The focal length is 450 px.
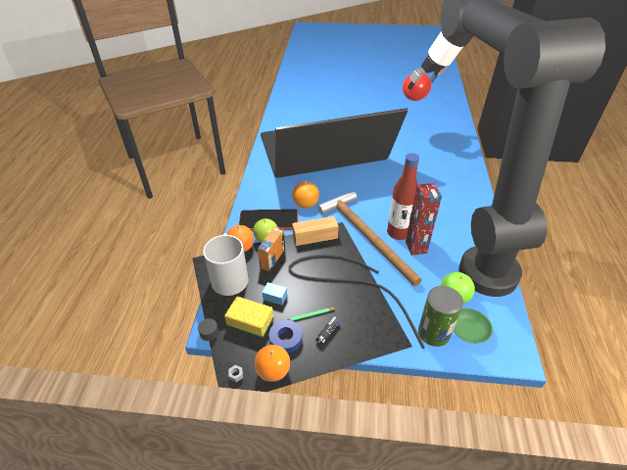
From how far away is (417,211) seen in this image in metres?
1.027

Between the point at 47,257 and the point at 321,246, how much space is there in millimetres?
1408

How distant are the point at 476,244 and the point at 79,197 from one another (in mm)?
1941

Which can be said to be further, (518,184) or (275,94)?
(275,94)

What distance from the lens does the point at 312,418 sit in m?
0.256

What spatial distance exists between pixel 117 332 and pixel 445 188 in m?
1.255

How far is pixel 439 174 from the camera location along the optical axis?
1335 mm

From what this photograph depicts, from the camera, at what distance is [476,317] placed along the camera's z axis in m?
0.972

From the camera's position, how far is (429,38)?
2032mm

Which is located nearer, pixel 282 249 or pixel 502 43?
pixel 502 43

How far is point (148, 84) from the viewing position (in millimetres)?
2053

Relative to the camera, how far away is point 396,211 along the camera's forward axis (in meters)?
1.088

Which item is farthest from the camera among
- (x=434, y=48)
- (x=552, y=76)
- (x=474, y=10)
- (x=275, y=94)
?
(x=275, y=94)

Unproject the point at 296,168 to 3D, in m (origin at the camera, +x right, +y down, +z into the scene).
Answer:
(-0.049, -0.190, 1.308)

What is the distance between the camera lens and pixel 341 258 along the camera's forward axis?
1.098 m

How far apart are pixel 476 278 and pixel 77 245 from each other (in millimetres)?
1695

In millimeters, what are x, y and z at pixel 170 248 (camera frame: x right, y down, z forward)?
(-619, 58, 1962)
